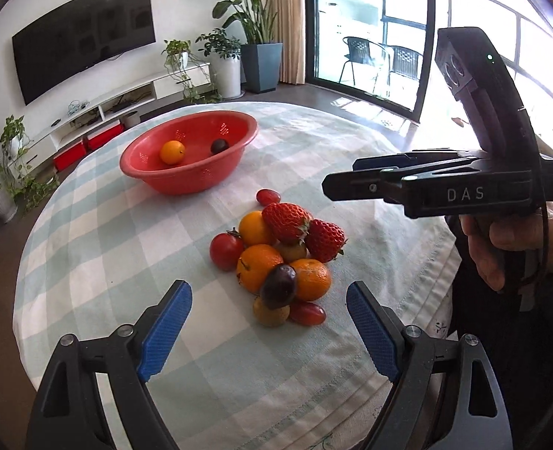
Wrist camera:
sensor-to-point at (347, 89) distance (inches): 81.7
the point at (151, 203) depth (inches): 10.6
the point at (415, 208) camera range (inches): 3.9
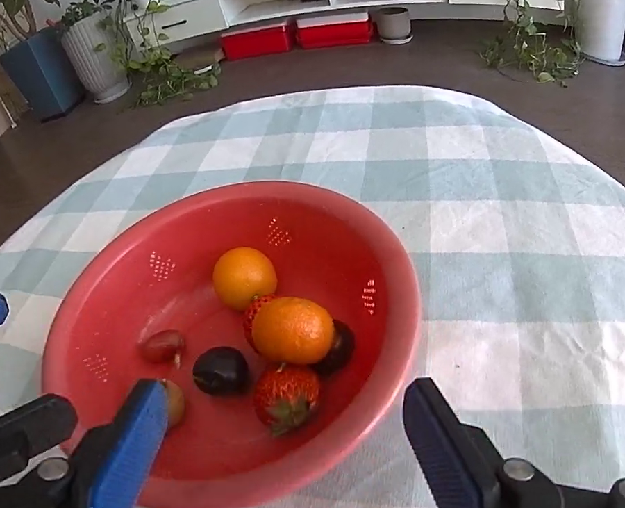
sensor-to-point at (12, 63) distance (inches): 72.1
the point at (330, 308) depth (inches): 9.9
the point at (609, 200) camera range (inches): 10.9
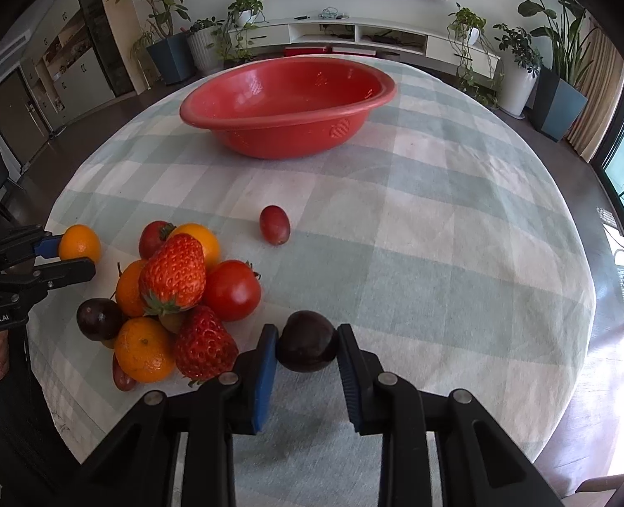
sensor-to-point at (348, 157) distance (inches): 8.1
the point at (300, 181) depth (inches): 7.6
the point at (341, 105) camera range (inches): 9.7
